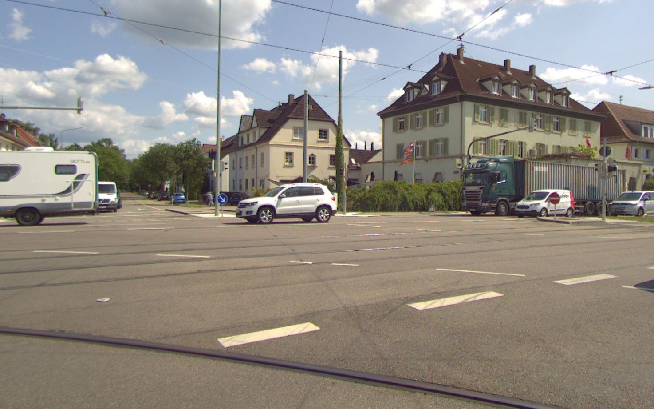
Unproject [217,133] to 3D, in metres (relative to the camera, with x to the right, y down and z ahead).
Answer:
(-6.45, -4.03, 25.68)

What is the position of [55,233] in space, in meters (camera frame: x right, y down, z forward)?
(-7.32, 0.75, 11.95)

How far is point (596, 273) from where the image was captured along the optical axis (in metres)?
7.13

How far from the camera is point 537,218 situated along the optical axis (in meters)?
21.1

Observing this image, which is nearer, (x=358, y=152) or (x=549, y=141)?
(x=549, y=141)

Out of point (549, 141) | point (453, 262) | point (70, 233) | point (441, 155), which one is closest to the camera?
point (453, 262)

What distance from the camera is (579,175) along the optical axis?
32.3 metres

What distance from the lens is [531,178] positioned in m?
29.7

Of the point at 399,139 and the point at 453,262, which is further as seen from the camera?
the point at 399,139

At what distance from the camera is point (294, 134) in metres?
52.2

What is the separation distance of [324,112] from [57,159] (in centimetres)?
3933

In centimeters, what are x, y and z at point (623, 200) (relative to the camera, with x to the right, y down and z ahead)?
(2121, -25, 3096)

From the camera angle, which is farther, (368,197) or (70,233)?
(368,197)

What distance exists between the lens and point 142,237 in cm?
1165

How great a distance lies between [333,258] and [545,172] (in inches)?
1057

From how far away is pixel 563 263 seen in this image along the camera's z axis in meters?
8.04

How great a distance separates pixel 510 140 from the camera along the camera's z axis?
43491 millimetres

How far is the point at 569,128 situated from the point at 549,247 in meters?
44.7

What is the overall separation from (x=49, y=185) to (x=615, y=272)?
60.9 ft

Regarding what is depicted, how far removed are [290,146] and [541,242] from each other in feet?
139

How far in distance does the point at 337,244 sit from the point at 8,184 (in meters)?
13.7

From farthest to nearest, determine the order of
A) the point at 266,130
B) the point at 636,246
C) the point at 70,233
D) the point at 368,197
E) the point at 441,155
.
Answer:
the point at 266,130, the point at 441,155, the point at 368,197, the point at 70,233, the point at 636,246

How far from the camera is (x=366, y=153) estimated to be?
56.9m
